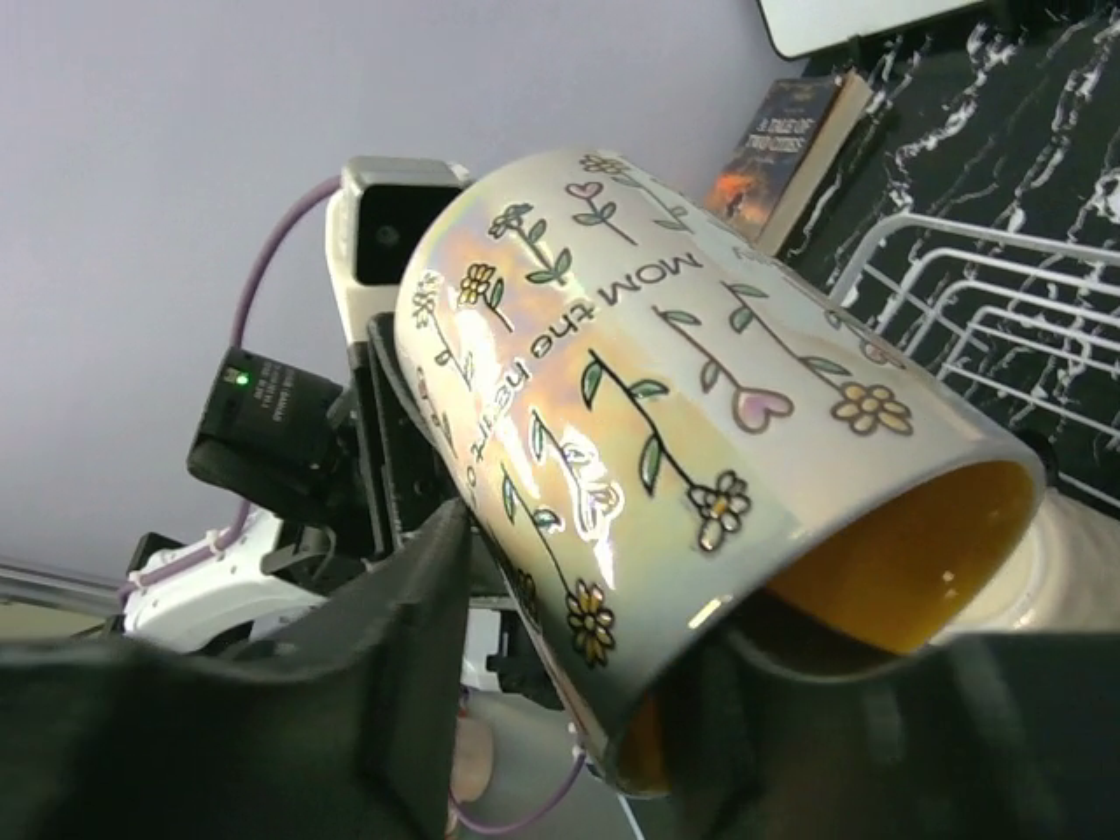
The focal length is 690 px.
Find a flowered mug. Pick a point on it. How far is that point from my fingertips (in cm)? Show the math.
Where the fingertips would meet: pixel (558, 517), depth ≈ 14.9 cm
Flowered mug: pixel (674, 436), depth ≈ 10.0 cm
Forward = object depth - fingertip depth = 10.0 - 14.9 = -4.9 cm
Right of the fingertips ≈ 1.7 cm
Down from the fingertips ≈ -1.8 cm
Distance = √(forward² + right² + down²) = √((-4.9)² + 1.7² + (-1.8)²) = 5.5 cm
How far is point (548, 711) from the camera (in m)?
0.709
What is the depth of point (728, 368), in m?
0.103
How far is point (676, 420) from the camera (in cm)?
10.1
